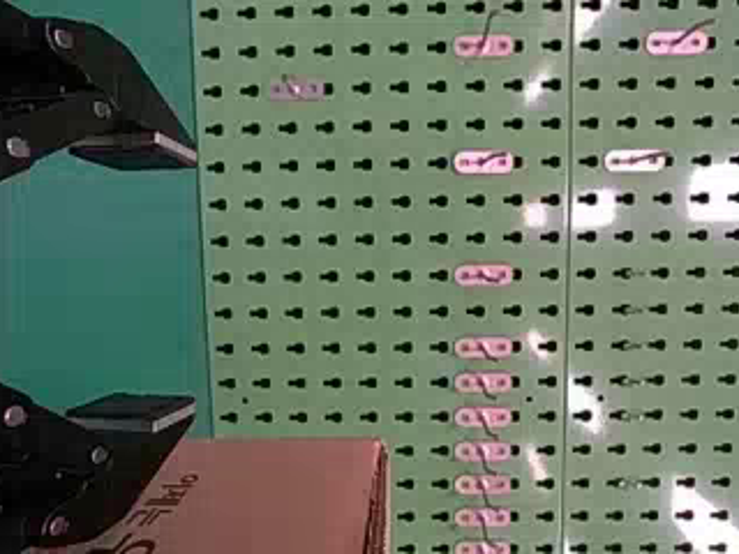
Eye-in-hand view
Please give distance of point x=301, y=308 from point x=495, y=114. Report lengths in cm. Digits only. 42.4
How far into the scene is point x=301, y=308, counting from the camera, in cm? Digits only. 80.3
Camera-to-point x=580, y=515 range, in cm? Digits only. 81.0
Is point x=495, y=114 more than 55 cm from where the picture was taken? Yes
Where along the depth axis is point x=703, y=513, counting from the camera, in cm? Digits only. 76.9
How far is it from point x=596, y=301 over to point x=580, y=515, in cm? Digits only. 37.1
